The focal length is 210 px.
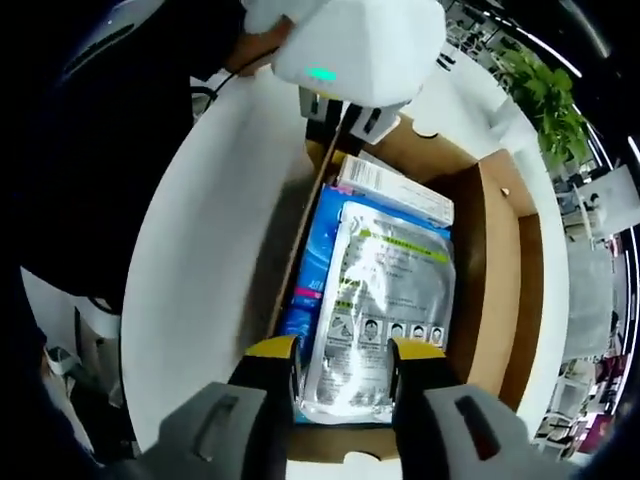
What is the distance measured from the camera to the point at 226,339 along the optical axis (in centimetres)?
17.0

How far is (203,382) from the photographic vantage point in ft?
0.492

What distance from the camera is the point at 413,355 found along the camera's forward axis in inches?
3.35

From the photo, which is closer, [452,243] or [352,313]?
[352,313]

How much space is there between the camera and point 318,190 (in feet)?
0.555

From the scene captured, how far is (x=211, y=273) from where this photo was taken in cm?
18.2

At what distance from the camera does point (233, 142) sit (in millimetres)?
220

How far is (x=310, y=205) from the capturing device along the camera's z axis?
0.517 ft

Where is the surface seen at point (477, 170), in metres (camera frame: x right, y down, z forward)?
(0.164, -0.084, 0.188)

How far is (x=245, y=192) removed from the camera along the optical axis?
0.209 m

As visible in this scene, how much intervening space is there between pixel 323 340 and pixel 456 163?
0.751 ft

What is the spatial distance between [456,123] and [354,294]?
0.450 m

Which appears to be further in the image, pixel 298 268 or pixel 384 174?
pixel 384 174

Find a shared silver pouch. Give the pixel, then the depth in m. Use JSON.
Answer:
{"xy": [385, 321], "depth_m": 0.151}

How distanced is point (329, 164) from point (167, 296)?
0.690 feet

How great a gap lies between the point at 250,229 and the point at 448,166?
23.2cm

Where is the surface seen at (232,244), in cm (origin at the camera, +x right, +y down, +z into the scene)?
(-10.1, 0.0, 19.4)

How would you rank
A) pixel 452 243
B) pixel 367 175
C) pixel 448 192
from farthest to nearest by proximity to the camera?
pixel 448 192
pixel 452 243
pixel 367 175
